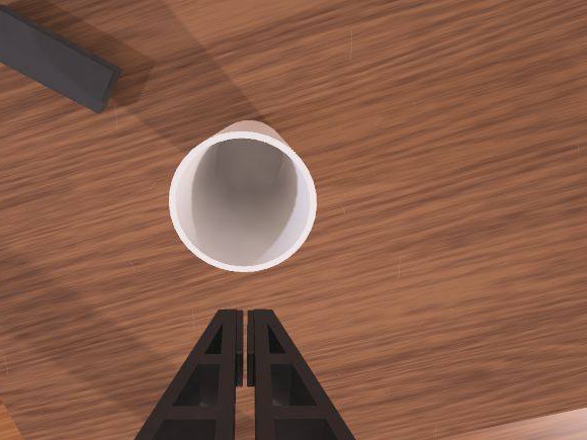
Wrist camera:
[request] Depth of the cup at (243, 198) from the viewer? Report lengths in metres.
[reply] 0.32 meters.
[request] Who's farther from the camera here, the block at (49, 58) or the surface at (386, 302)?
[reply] The surface at (386, 302).
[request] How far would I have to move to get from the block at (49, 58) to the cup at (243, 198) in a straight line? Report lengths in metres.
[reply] 0.14 meters.
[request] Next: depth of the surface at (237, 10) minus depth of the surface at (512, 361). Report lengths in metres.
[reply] -0.09 meters.
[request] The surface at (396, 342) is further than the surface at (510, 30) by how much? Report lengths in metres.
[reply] 0.07 meters.
